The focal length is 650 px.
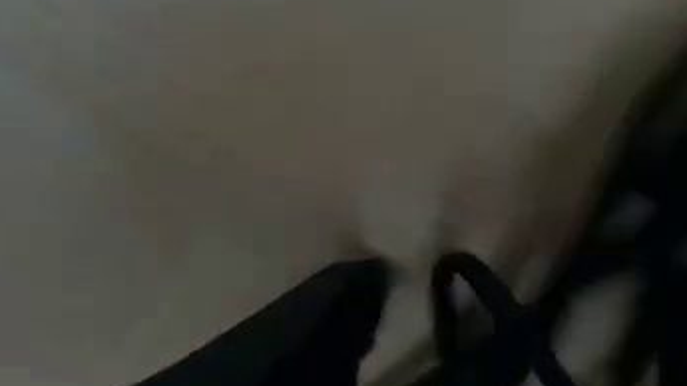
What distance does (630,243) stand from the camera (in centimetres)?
10.5

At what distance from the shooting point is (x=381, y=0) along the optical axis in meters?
0.083

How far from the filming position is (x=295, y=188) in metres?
0.093

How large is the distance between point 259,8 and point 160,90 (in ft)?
0.056

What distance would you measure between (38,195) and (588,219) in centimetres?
8.6

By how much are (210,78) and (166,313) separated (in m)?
0.044

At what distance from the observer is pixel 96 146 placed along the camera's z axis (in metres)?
0.102

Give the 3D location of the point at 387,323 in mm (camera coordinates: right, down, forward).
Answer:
(8, 21, 107)

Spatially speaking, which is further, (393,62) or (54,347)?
(54,347)

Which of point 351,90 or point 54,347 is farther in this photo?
point 54,347

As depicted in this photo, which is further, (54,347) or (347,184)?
(54,347)

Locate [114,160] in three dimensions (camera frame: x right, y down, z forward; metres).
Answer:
(-0.033, -0.005, 0.102)

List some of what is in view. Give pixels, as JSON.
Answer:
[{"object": "black cable", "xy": [492, 331]}]

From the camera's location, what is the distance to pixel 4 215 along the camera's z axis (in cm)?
10.7

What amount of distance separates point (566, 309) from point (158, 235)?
6.8 cm

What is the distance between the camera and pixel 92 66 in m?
0.097

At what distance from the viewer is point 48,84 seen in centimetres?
9.9

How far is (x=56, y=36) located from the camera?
96 mm
